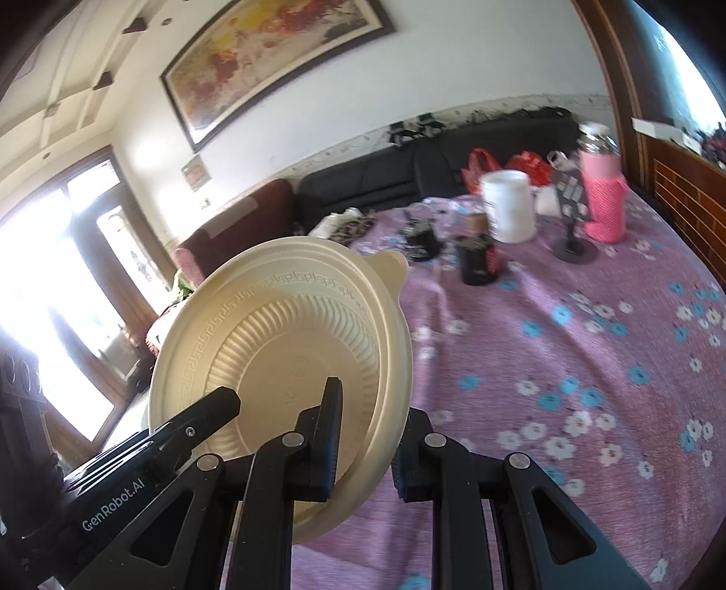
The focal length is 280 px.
> What depth would a depth sensor at the camera report for the surface at x=414, y=236?
About 0.449 meters.
> What depth would a depth sensor at the camera report for the surface at x=438, y=446?
About 0.074 meters.
> What depth would a depth sensor at the camera report for the surface at x=325, y=501?
About 0.064 meters.
> What depth would a depth sensor at the camera report for the surface at x=474, y=498?
About 0.052 meters.
> What depth would a depth sensor at the camera report for the surface at x=458, y=396?
About 0.250 meters.
